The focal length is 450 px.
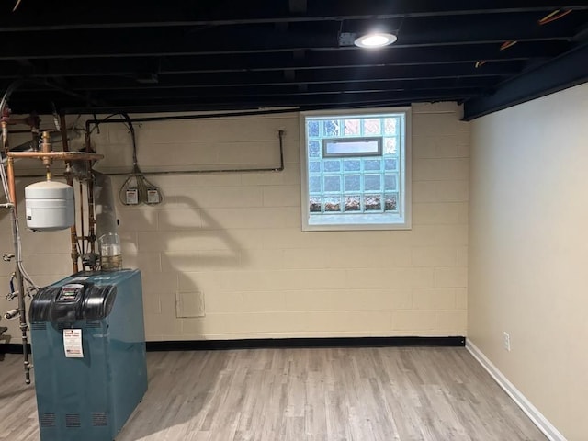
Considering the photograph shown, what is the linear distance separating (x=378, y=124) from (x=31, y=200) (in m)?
2.75

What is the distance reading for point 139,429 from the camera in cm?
280

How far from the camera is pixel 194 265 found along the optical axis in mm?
4016

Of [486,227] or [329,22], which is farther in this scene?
[486,227]

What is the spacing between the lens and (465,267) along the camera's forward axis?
12.9 ft

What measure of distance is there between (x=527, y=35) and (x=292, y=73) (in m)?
1.28

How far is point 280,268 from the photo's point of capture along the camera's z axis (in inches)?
157

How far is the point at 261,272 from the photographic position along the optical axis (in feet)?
13.1

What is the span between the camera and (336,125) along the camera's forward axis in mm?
4000

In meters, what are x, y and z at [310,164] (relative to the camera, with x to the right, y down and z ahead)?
(0.14, -0.50, 4.00)

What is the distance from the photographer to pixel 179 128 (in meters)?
3.91

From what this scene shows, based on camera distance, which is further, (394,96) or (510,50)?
(394,96)

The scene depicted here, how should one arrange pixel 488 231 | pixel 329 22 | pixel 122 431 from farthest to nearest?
1. pixel 488 231
2. pixel 122 431
3. pixel 329 22

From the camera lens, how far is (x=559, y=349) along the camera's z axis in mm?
2461

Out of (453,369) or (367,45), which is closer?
(367,45)

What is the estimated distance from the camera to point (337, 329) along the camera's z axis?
4.04 m

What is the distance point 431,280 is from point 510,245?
3.28 feet

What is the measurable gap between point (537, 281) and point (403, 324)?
152 cm

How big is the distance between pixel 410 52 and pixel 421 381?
2324 millimetres

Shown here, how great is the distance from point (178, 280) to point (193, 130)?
52.7 inches

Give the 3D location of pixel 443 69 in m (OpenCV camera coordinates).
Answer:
(0.91, -0.92, 2.72)

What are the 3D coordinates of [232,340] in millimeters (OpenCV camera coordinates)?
(-556, 1090, 4078)

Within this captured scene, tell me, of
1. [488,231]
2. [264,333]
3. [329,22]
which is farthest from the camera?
[264,333]
